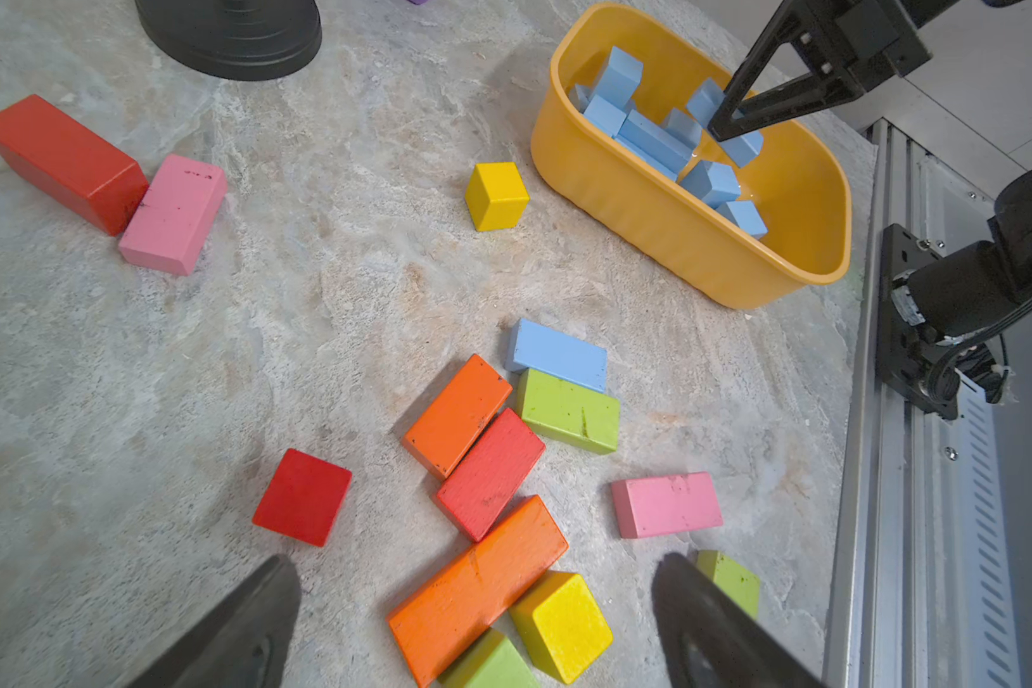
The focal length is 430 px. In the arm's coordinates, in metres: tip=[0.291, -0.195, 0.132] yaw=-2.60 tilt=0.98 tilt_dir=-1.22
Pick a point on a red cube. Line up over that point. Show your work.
Red cube: pixel (304, 496)
Where the gripper would land: (410, 563)
Offset right in the picture ≈ -0.047 m
Offset up in the picture ≈ 0.023 m
Picture right, in the arm's axes = (cos(yaw), sin(yaw)) = (cos(-2.60), sin(-2.60)) = (-0.857, -0.516)
Picture up, in the arm's axes = (-sin(yaw), cos(yaw)) = (0.516, -0.857)
Move = offset right × picture right + offset up × picture up = -0.047 × (-0.857, -0.516) + 0.023 × (0.516, -0.857) = (0.052, 0.005) m
Goal = tip + move = (0.291, -0.195) + (0.052, 0.005) = (0.343, -0.190) m
Distance to move = √(0.052² + 0.005²) = 0.052 m
Lined up to begin with (within 0.02 m)? 0.052 ≥ 0.02, so no
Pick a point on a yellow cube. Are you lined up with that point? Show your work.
Yellow cube: pixel (557, 617)
Where the gripper would land: (410, 563)
Offset right in the picture ≈ 0.060 m
Offset up in the picture ≈ -0.019 m
Picture right, in the arm's axes = (cos(yaw), sin(yaw)) = (cos(-2.60), sin(-2.60)) = (-0.857, -0.516)
Picture up, in the arm's axes = (-sin(yaw), cos(yaw)) = (0.516, -0.857)
Move = offset right × picture right + offset up × picture up = 0.060 × (-0.857, -0.516) + (-0.019) × (0.516, -0.857) = (-0.061, -0.015) m
Goal = tip + move = (0.291, -0.195) + (-0.061, -0.015) = (0.230, -0.210) m
Distance to move = √((-0.061)² + (-0.015)²) = 0.063 m
Lined up (within 0.02 m)? 0.063 ≥ 0.02, so no
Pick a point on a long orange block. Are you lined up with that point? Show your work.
Long orange block: pixel (469, 594)
Where the gripper would land: (410, 563)
Offset right in the picture ≈ 0.025 m
Offset up in the picture ≈ -0.011 m
Picture right, in the arm's axes = (cos(yaw), sin(yaw)) = (cos(-2.60), sin(-2.60)) = (-0.857, -0.516)
Picture up, in the arm's axes = (-sin(yaw), cos(yaw)) = (0.516, -0.857)
Move = offset right × picture right + offset up × picture up = 0.025 × (-0.857, -0.516) + (-0.011) × (0.516, -0.857) = (-0.027, -0.003) m
Goal = tip + move = (0.291, -0.195) + (-0.027, -0.003) = (0.264, -0.198) m
Distance to move = √((-0.027)² + (-0.003)²) = 0.027 m
Lined up (within 0.02 m)? 0.027 ≥ 0.02, so no
